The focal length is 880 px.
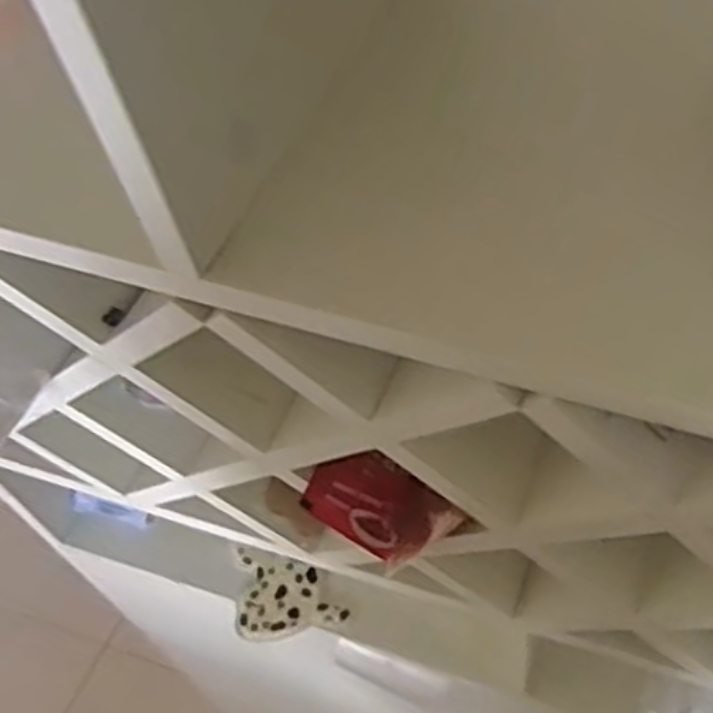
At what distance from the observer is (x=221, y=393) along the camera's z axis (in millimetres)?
506

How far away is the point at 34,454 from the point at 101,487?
0.06 m

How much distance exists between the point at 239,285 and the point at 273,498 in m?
0.24

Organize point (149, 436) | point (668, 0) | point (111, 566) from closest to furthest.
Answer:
point (668, 0) < point (149, 436) < point (111, 566)

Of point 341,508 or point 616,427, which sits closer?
point 616,427

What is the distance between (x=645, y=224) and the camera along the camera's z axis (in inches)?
19.09

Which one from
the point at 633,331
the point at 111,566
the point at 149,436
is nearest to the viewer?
the point at 633,331

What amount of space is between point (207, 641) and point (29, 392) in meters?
0.64

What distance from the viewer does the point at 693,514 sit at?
14.80 inches

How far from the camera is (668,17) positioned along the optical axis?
1.456 ft

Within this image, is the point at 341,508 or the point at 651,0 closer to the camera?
the point at 651,0

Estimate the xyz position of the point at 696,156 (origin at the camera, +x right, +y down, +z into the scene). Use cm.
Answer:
(19.4, -11.4, 47.4)

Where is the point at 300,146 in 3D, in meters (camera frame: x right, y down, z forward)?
(-0.025, -0.102, 0.430)

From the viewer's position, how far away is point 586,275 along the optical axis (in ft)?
1.60

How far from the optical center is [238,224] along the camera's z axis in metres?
0.40

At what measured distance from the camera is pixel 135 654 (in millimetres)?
1565

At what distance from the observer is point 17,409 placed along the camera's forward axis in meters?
0.51

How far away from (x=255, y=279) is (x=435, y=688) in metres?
0.53

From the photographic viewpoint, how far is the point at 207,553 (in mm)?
953

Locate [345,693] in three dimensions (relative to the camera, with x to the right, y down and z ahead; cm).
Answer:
(-0.7, 41.9, 114.5)

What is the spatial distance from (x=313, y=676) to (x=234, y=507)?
2.013 ft

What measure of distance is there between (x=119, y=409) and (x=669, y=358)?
13.55 inches

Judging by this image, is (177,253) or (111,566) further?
(111,566)
